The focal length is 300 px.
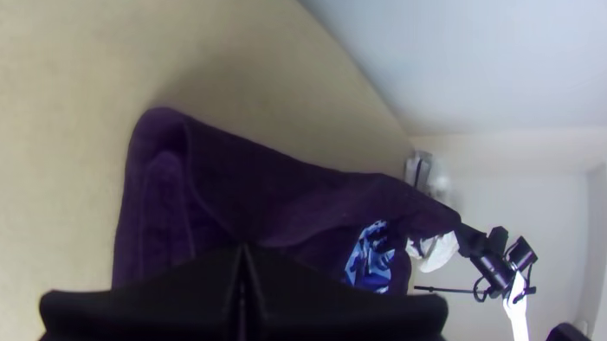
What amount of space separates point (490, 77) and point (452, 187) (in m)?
0.340

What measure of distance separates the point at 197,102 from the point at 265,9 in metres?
0.139

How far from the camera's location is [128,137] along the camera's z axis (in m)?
0.146

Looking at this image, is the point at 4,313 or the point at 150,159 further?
the point at 150,159

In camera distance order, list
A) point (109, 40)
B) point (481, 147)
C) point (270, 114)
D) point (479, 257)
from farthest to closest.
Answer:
1. point (481, 147)
2. point (479, 257)
3. point (270, 114)
4. point (109, 40)

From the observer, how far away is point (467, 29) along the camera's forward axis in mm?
542

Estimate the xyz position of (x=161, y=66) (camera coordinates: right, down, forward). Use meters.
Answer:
(-0.087, -0.067, 0.165)

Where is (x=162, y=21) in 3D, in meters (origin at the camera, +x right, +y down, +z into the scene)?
(-0.089, -0.101, 0.164)

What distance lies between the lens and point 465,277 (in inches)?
51.02

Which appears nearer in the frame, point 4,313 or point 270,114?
point 4,313

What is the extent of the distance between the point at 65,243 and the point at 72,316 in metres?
0.116

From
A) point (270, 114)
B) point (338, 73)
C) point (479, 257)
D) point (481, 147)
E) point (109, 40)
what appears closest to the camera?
point (109, 40)

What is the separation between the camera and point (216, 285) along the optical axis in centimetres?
6.0

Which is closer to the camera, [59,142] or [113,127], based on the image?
[59,142]

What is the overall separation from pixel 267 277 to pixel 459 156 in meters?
1.358

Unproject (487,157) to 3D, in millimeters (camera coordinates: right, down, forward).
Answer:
(826, -58, 1140)

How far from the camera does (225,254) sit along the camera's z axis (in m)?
0.081

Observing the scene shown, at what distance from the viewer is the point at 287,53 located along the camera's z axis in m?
0.290

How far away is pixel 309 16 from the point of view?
0.340 m

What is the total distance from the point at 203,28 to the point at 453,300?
1.597 m

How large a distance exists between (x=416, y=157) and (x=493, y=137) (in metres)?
0.681

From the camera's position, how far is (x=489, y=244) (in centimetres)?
52.7

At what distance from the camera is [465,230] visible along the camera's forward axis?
0.562m
